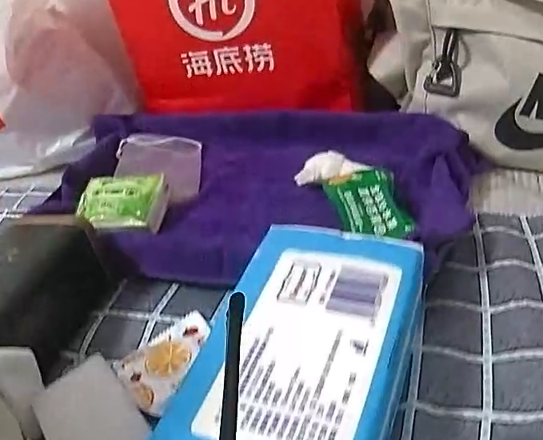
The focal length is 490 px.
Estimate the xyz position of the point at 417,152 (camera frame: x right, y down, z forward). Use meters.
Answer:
(0.121, -0.060, 0.398)

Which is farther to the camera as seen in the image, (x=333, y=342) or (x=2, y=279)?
(x=2, y=279)

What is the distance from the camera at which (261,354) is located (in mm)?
208

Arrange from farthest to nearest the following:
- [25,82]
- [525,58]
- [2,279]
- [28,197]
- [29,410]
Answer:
[28,197], [25,82], [525,58], [2,279], [29,410]

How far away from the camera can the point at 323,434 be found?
6.79 inches

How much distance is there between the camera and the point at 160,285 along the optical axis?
34.5cm

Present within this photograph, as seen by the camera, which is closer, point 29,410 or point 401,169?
point 29,410

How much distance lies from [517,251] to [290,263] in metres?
0.177

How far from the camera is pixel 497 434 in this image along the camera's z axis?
0.705 ft

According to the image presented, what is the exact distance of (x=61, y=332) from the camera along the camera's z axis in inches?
11.78

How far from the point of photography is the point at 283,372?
199 millimetres

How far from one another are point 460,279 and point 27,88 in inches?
17.23

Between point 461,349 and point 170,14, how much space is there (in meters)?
0.394

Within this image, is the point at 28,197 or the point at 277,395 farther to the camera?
the point at 28,197

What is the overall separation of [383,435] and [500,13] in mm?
360

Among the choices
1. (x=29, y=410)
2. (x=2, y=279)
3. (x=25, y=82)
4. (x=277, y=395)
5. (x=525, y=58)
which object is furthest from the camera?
(x=25, y=82)

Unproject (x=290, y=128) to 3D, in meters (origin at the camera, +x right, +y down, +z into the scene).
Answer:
(0.019, -0.089, 0.474)

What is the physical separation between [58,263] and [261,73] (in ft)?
0.894

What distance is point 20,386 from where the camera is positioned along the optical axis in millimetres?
232

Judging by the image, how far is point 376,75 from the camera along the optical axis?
0.456 m

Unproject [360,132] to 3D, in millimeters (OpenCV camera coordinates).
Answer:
(82, -83, 450)

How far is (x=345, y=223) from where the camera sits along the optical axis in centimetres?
35.2

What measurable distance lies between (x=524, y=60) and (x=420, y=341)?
0.265 meters
